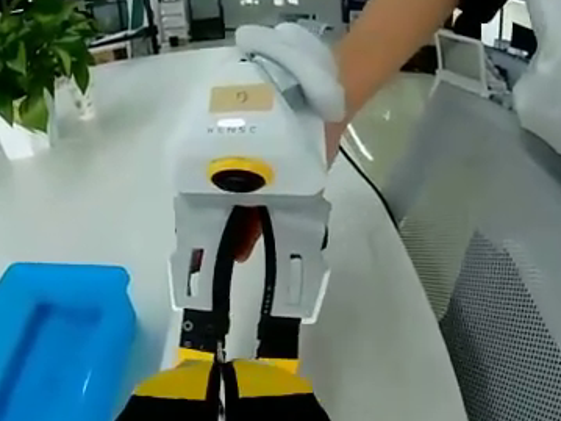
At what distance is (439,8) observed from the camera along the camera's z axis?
0.215m

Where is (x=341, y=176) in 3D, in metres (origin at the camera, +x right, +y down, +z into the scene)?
(0.083, -0.046, 0.440)

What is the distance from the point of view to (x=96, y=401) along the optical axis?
0.156 metres

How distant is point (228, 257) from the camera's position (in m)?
0.180

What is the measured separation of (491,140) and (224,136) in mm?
290

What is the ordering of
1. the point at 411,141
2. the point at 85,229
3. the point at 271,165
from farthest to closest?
the point at 411,141, the point at 85,229, the point at 271,165

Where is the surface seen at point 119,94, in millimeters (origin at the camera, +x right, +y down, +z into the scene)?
(-462, -348, 847)

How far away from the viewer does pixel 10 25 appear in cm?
37.3

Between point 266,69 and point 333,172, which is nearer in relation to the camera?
point 266,69

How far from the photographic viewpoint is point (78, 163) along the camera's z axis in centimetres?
47.9

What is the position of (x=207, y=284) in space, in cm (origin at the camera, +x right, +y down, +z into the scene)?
(-3.9, 3.9, 17.1)

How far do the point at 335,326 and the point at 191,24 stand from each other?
6047 mm

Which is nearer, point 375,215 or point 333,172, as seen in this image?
point 375,215

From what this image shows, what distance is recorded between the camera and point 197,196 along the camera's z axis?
0.574 ft

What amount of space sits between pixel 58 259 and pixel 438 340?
1.234ft

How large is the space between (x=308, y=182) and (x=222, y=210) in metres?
0.055

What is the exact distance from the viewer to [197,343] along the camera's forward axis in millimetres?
160

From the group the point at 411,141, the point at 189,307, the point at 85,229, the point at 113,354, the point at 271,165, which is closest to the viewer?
the point at 271,165

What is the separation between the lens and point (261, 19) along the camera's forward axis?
5198 millimetres

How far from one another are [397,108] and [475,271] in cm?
352.3

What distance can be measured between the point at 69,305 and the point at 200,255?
164 millimetres

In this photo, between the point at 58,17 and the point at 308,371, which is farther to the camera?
the point at 58,17

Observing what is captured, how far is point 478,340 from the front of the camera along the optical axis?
9.11 inches
